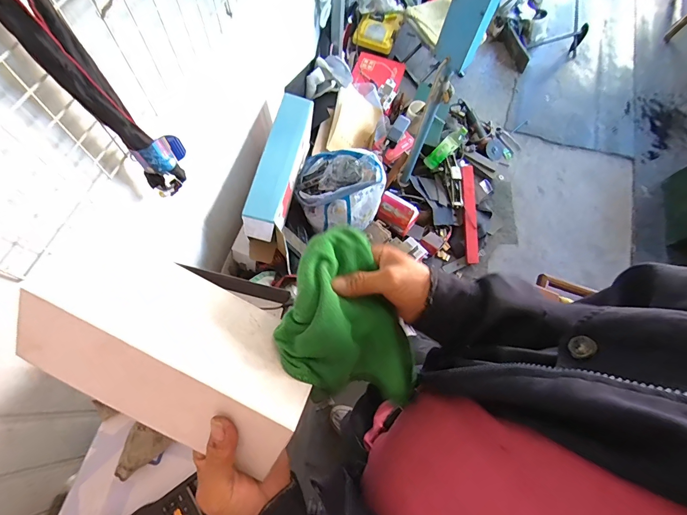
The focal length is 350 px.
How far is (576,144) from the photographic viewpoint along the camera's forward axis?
162.3cm

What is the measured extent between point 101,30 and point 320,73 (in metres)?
0.950

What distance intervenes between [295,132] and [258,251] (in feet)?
1.288

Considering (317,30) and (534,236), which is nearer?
(317,30)

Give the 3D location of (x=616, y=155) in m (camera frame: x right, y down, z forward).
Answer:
(1.210, -0.450, 1.548)

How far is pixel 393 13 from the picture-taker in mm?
1497

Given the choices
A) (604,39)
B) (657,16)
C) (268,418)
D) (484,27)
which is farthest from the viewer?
(604,39)

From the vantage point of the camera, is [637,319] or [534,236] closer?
[637,319]

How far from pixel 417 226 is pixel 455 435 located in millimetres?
1240

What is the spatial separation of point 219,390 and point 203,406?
21 mm

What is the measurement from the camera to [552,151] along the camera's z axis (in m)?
1.651

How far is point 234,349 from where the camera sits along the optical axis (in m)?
0.330

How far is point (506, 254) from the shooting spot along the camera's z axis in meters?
1.547

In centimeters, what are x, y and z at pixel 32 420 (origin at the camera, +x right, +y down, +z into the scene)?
(-54.3, 28.5, 61.1)

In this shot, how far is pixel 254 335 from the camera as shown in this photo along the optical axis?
35.4cm

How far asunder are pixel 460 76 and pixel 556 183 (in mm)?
694

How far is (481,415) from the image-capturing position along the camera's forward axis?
0.916 ft

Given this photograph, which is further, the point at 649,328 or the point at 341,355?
the point at 341,355

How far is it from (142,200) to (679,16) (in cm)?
172.1

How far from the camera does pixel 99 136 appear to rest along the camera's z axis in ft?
1.803

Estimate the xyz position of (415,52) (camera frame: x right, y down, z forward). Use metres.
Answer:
(0.333, -0.956, 1.628)

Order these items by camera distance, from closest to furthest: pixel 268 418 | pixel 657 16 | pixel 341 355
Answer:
pixel 268 418 < pixel 341 355 < pixel 657 16

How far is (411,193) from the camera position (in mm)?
1475
